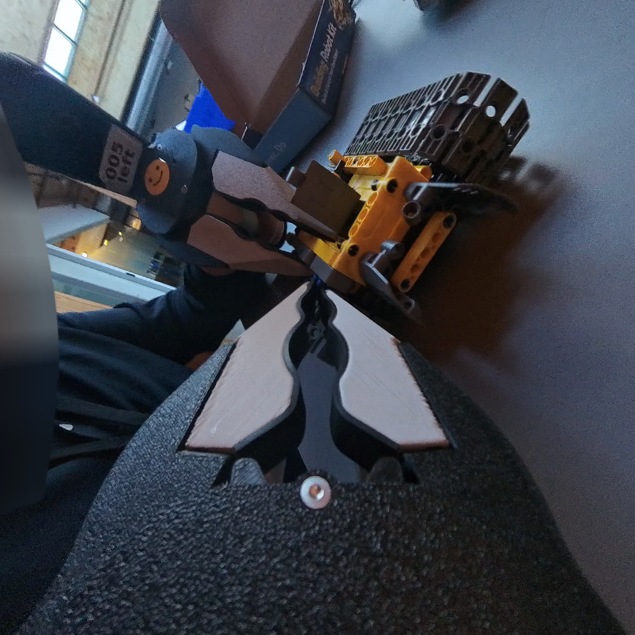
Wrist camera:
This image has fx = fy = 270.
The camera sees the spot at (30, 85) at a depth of 0.128 m.
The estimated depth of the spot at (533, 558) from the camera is 0.046 m.
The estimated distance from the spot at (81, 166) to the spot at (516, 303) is 0.252 m.
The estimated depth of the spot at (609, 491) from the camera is 0.086 m.
